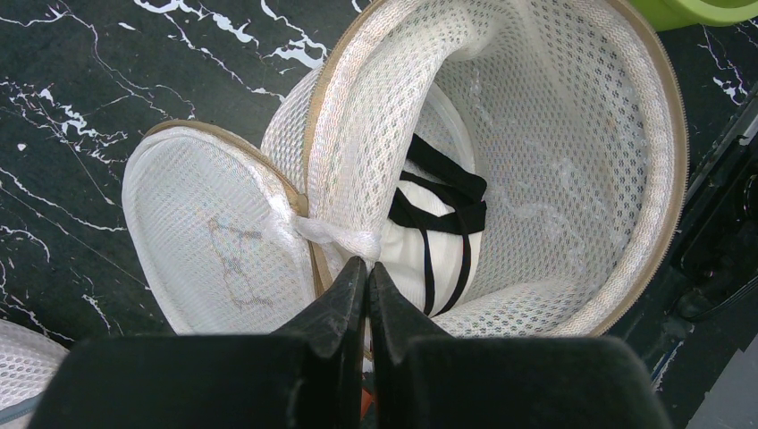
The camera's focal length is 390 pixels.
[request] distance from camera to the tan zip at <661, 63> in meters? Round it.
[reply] 0.15 meters.
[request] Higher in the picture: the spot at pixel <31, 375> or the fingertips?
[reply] The fingertips.
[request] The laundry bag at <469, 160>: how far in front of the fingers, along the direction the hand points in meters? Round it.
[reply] 0.12 meters.
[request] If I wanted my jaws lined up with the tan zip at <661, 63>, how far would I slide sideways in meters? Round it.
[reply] Right by 0.11 meters.
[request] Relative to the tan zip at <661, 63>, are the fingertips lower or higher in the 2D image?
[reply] Lower.
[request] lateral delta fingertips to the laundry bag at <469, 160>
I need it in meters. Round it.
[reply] Right by 0.07 meters.
